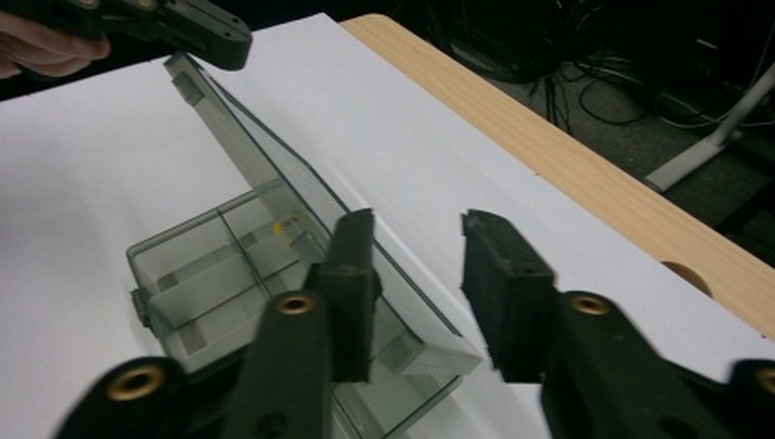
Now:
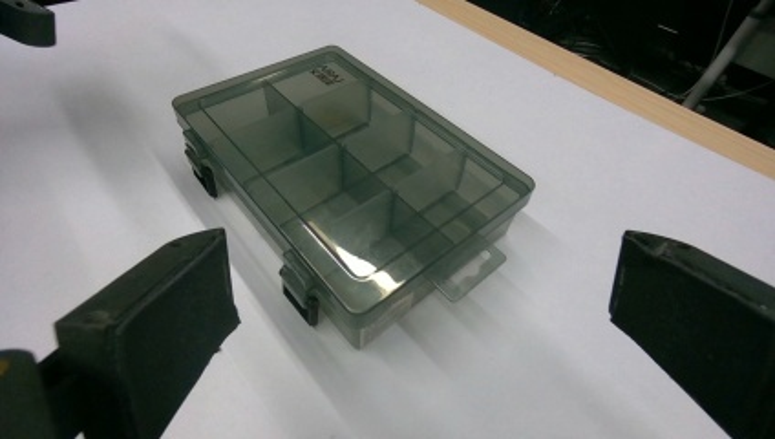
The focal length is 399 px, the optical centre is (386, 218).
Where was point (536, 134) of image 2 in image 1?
hidden
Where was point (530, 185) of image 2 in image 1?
[460, 370]
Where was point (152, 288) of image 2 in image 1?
on the gripper
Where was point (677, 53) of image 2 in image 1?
[715, 71]
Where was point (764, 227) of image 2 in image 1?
hidden
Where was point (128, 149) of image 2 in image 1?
[89, 270]
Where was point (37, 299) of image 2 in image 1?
out of view
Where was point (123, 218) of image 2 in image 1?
[71, 359]
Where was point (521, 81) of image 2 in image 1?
[498, 182]
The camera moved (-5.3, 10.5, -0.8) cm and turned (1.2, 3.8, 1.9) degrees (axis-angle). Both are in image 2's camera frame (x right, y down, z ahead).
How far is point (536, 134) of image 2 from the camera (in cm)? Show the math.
Same point in image 1: hidden, so can't triangulate
Depth ≈ 33.1 cm
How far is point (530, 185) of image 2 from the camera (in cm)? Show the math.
Same point in image 1: (460, 370)
Lens distortion: small
Without the rotation = (460, 370) rotated by (-1.2, -3.8, -1.9) degrees = (439, 376)
Shift in y = 376 - 185 = 191 px
Pixels from centre = 376 - 218 = 158 px
Depth = (focal length · move down - pixels from centre · move ahead) / shift = (399 · 10.5 - 158 · (-0.8)) / 191 = (4189.5 - (-126.4)) / 191 = 4315.9 / 191 = 22.6 cm
